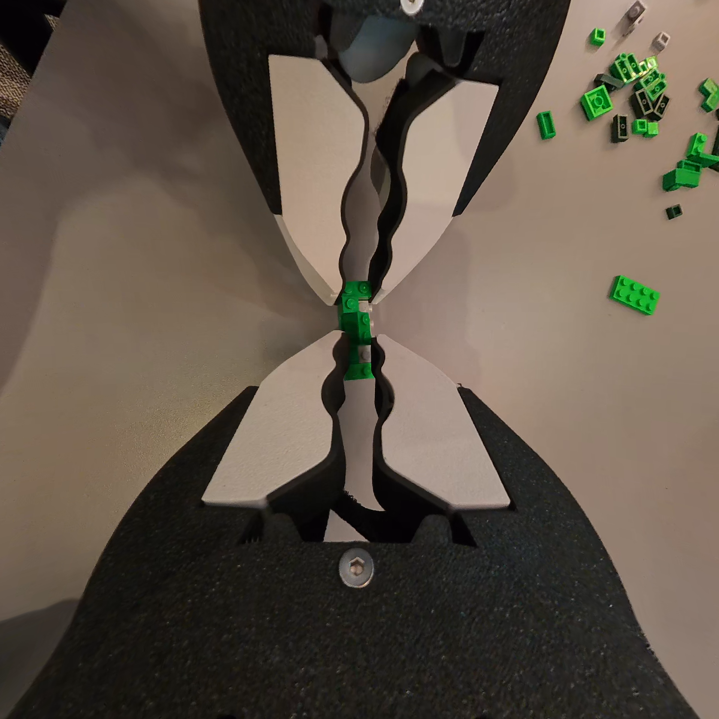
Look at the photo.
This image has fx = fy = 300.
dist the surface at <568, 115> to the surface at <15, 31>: 44.7 cm
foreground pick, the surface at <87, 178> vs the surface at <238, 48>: the surface at <238, 48>
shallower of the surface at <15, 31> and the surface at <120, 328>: the surface at <120, 328>
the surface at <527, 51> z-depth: 8.4 cm
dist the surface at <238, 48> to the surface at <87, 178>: 14.9 cm
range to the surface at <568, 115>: 19.8 cm
